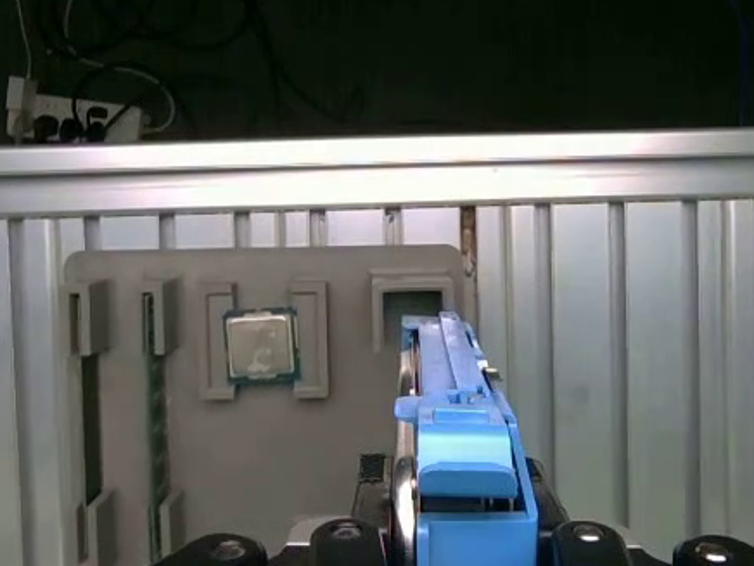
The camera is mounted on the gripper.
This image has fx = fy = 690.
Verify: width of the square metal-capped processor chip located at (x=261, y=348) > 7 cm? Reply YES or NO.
NO
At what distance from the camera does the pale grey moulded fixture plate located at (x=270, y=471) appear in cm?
The pale grey moulded fixture plate located at (x=270, y=471) has a depth from the camera of 35.3 cm.
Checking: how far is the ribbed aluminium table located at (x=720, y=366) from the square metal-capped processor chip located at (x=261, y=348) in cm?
The actual distance between the ribbed aluminium table located at (x=720, y=366) and the square metal-capped processor chip located at (x=261, y=348) is close to 24.5 cm.
